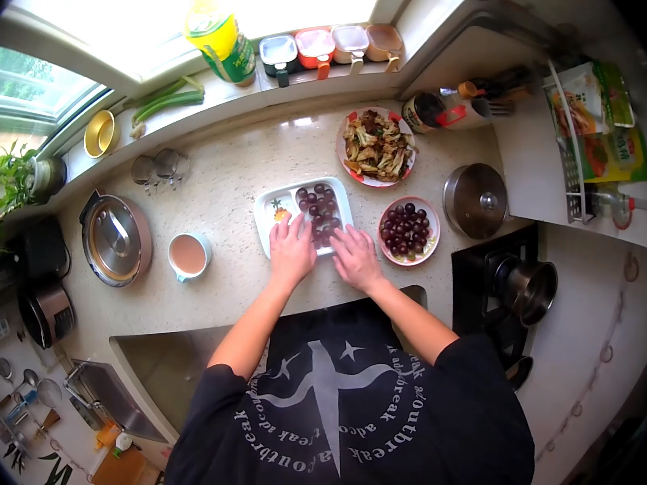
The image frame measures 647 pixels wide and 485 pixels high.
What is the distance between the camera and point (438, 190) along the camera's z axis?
653mm

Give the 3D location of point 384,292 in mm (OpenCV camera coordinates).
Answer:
(134, 111, 532)

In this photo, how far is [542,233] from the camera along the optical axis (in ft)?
2.251

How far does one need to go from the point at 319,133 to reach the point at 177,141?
1.228 ft

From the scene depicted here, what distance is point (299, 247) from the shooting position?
0.528 m

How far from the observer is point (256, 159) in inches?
23.53

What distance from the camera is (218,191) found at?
23.77 inches

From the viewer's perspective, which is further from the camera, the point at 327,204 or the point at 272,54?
the point at 327,204

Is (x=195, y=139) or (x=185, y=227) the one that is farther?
(x=185, y=227)

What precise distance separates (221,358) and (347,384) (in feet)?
0.686

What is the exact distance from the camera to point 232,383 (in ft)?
1.074

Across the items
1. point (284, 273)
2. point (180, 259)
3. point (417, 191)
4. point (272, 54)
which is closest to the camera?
point (272, 54)

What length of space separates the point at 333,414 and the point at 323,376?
91 mm

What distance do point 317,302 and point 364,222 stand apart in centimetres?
24.7

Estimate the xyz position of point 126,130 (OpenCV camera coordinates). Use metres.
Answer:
(-0.471, -0.269, 0.416)

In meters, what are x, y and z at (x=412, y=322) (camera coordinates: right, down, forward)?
(0.185, 0.165, 0.476)

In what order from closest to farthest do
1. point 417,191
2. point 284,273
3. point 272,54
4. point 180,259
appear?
point 272,54, point 284,273, point 180,259, point 417,191

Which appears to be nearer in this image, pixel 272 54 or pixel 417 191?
pixel 272 54

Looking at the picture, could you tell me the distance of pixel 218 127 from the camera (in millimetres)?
525

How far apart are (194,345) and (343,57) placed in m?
1.871

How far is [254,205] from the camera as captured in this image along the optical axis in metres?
0.594

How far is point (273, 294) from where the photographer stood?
0.480 m

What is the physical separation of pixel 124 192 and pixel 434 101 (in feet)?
2.868
